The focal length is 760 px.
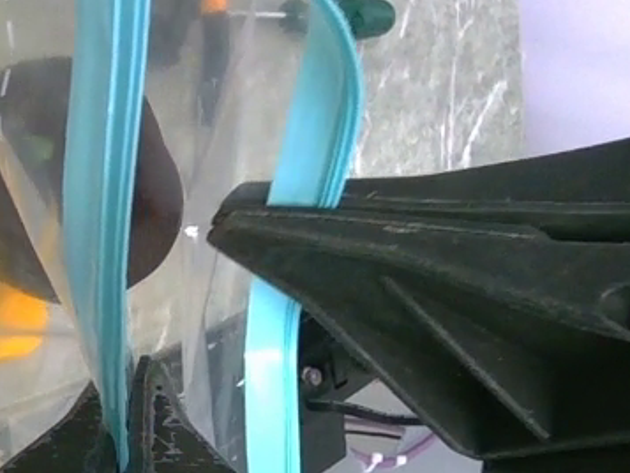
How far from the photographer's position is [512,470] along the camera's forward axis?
6.79 inches

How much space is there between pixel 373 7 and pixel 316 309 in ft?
1.19

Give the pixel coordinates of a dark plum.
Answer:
(34, 191)

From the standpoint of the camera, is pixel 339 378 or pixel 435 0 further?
pixel 435 0

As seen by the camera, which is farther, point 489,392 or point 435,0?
point 435,0

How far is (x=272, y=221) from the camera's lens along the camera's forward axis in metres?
0.15

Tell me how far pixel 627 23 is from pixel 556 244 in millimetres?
606

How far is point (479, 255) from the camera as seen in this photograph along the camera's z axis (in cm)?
14.2

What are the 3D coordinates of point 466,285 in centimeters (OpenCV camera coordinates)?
(2.6, 0.9, 14.2)

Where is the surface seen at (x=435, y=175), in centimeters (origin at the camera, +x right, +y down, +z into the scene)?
(2.2, -1.1, 15.4)

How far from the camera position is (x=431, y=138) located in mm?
610

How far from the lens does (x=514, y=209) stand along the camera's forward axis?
14.4 cm

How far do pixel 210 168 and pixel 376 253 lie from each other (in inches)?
11.22

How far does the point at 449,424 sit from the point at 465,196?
56 millimetres

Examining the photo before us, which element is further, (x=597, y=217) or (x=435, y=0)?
(x=435, y=0)

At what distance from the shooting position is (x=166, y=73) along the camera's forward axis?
0.39 m

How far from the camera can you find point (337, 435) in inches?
20.69

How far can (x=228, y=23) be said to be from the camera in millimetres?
421
